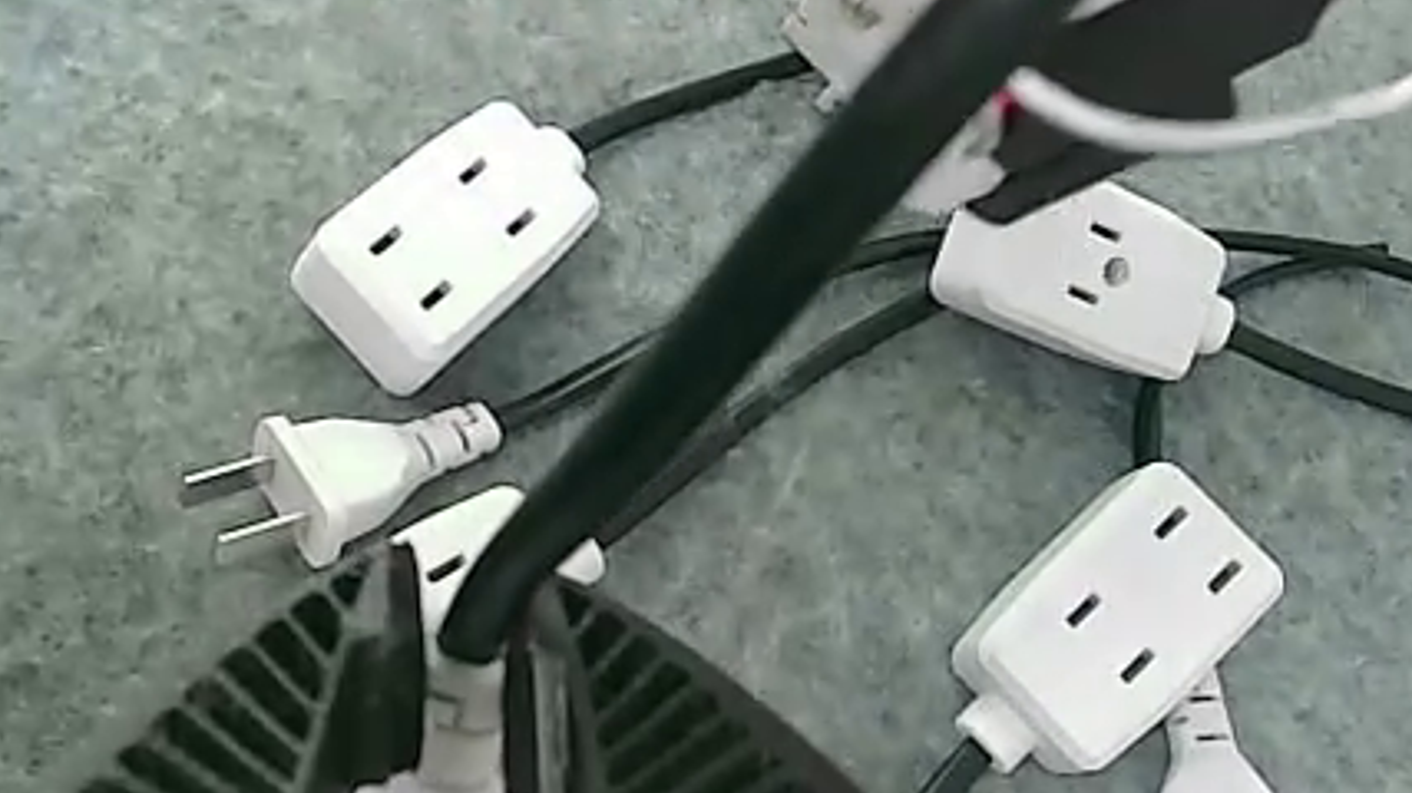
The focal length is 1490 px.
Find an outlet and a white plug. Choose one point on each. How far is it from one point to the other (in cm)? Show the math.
Outlet: at (1106, 279), depth ≈ 27.2 cm
White plug: at (444, 246), depth ≈ 24.2 cm
Difference across the image ≈ 11.8 cm
Depth difference = 27.2 - 24.2 = 3.0 cm
Straight-line distance = √(difference across the image² + depth difference²) = √(11.8² + 3.0²) = 12.2 cm
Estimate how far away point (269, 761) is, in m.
0.099
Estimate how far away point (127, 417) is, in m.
0.242
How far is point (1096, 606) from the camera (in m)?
0.243
